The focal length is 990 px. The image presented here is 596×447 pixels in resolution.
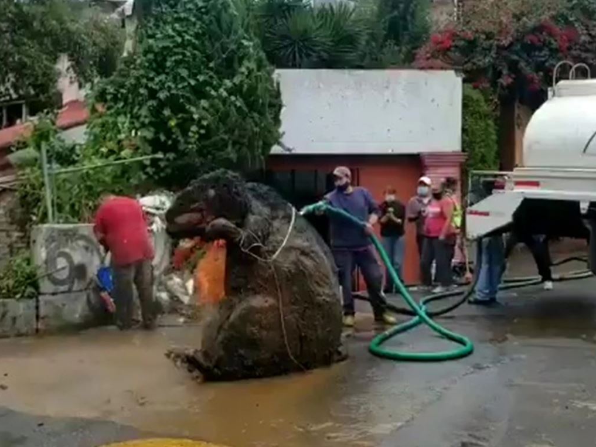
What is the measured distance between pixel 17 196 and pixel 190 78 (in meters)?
2.70

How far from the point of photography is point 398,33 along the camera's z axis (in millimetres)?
18878

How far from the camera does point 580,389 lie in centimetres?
752

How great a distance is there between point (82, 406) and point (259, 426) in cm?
150

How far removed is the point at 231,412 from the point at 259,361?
1.03m

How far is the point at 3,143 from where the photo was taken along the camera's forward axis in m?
14.5

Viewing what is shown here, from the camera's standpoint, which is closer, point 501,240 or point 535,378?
point 535,378

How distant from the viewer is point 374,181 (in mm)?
16205

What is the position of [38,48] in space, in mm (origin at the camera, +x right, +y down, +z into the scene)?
(-4408, -2982, 16805)

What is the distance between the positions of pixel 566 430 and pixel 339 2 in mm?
12730

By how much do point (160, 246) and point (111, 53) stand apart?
7.89 metres

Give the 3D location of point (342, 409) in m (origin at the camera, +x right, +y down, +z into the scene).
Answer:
(0.31, 1.30, 6.90)

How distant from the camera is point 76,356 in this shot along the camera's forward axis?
29.4ft

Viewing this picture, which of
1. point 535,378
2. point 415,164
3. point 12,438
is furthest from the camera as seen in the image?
point 415,164

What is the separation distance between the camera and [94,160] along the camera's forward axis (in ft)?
39.6

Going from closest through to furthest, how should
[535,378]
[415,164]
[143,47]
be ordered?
[535,378] → [143,47] → [415,164]

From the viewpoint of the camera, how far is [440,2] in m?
21.6

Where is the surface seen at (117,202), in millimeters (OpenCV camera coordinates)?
(-1867, -218, 10215)

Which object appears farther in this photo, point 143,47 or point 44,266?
point 143,47

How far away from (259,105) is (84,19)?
6868mm

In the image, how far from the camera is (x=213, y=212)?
7983 mm

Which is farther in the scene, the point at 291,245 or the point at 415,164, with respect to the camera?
the point at 415,164

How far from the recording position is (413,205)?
1365 cm
